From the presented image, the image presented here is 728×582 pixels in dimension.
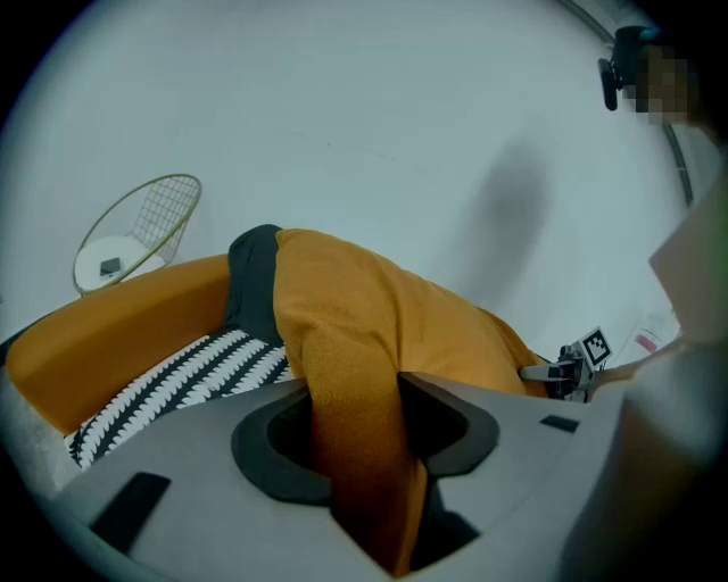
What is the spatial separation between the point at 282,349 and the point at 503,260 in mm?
684

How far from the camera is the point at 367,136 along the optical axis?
14.42 inches

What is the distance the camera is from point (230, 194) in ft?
1.50

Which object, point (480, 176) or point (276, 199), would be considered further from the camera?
point (276, 199)

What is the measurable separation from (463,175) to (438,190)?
0.08m

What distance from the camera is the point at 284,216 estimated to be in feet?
1.52

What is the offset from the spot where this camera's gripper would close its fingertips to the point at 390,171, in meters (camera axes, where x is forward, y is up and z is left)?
(0.281, 0.352, -0.053)

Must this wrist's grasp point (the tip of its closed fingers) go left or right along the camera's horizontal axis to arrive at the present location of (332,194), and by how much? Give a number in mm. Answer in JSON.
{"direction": "left", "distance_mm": 101}

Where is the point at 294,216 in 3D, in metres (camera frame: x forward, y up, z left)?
(0.460, 0.207, 0.213)

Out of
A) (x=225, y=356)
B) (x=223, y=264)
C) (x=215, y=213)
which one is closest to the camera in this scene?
(x=225, y=356)

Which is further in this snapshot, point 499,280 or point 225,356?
point 499,280

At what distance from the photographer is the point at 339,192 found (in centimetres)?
42.6

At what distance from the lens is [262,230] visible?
445 mm

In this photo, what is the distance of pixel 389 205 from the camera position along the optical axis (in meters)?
0.42

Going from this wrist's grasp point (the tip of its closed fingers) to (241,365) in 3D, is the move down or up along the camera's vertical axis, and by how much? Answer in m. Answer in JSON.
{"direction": "down", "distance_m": 0.132}

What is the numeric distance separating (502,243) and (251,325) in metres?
0.75

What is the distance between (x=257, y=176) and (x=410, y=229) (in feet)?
1.62

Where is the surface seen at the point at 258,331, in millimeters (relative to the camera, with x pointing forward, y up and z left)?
(439, -127, 311)

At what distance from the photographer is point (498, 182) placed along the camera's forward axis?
0.35 m

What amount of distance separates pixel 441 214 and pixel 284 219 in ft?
1.46

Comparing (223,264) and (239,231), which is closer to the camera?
(223,264)

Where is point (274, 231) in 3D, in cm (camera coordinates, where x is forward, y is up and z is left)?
(44.9, 16.2, 26.6)

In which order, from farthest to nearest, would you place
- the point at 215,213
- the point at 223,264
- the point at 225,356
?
the point at 215,213 > the point at 223,264 > the point at 225,356

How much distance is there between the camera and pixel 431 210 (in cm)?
41.0

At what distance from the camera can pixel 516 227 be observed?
38.2 cm

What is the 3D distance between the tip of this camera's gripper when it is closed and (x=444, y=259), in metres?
0.41

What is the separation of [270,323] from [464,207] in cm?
61.2
